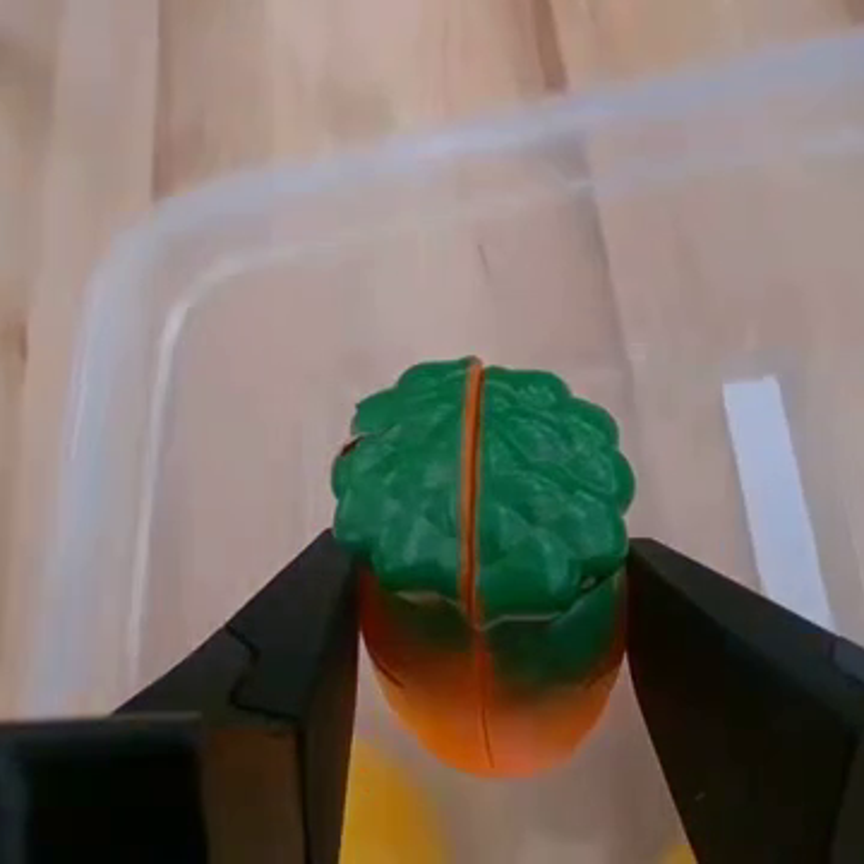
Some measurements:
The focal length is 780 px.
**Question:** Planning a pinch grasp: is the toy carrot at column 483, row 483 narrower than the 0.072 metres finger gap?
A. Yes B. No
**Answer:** A. Yes

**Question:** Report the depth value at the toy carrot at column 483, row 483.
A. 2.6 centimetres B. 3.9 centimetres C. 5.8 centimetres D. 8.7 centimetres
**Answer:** D. 8.7 centimetres

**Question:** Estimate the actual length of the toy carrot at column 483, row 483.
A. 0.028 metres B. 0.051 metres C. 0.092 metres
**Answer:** B. 0.051 metres

